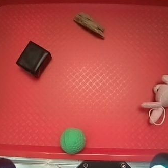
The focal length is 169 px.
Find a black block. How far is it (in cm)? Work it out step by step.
Position in the image: (34, 59)
Opposite edges: (26, 71), (42, 47)
Span in pixels = √((42 - 26)² + (71 - 47)²) = 29 px
Actual span ≈ 4.9 cm
Depth = focal length × actual span / span in pixels = 169 × 4.9 / 29 = 28.6 cm
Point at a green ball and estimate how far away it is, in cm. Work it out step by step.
Position in the image: (73, 140)
Opposite edges: (60, 141), (85, 141)
Span in pixels = 85 - 60 = 25 px
Actual span ≈ 4.0 cm
Depth = focal length × actual span / span in pixels = 169 × 4.0 / 25 = 27.0 cm
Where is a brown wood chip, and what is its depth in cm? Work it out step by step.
Position in the image: (88, 25)
Opposite edges: (76, 15), (103, 33)
Span in pixels = √((103 - 76)² + (33 - 15)²) = 32 px
Actual span ≈ 6.0 cm
Depth = focal length × actual span / span in pixels = 169 × 6.0 / 32 = 31.7 cm
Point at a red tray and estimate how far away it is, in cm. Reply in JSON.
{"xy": [92, 81], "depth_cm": 30.1}
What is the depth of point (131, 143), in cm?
28.9
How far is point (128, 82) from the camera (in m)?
0.300
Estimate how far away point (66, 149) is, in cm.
26.5
